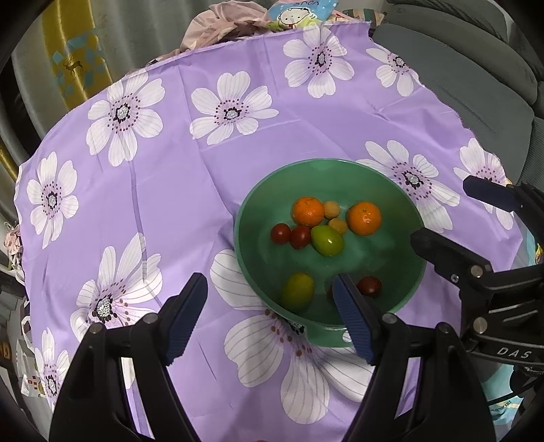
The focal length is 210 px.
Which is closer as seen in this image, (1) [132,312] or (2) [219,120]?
(1) [132,312]

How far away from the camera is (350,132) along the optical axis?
0.429 meters

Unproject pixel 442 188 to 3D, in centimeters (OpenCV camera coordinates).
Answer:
(33.9, -6.9, 31.3)

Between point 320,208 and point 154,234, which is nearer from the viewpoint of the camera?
point 320,208

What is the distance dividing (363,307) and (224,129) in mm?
479

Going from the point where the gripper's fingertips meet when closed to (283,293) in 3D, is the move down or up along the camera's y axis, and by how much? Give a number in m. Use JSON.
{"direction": "down", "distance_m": 0.041}

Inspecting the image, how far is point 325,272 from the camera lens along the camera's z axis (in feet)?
0.804

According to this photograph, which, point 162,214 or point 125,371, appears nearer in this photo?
point 125,371

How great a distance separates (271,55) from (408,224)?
0.549 m

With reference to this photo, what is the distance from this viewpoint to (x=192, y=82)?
0.421m

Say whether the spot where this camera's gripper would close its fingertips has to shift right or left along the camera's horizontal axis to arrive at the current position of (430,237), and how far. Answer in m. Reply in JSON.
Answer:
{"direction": "right", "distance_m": 0.085}

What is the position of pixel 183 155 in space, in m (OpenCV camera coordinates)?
(-0.197, -0.147, 0.411)

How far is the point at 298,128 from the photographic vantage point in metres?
0.432

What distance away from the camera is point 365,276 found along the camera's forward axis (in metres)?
0.234

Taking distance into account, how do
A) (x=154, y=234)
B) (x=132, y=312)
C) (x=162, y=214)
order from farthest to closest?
(x=162, y=214) > (x=154, y=234) > (x=132, y=312)

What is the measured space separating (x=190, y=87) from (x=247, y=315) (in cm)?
53.0

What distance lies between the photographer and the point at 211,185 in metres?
0.332

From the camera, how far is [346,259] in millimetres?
251

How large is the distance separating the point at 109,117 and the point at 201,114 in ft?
0.829

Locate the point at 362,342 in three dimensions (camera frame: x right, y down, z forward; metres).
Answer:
(0.036, 0.048, 0.068)

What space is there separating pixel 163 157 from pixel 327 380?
1.649ft

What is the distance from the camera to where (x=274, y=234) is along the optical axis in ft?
0.857

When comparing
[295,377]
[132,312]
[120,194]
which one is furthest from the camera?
[120,194]

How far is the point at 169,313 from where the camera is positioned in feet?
0.242

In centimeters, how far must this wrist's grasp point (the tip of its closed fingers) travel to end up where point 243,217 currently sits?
10.0

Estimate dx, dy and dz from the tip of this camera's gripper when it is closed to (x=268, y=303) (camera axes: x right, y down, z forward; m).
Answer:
(-0.004, 0.030, 0.029)

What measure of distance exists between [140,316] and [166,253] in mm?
100
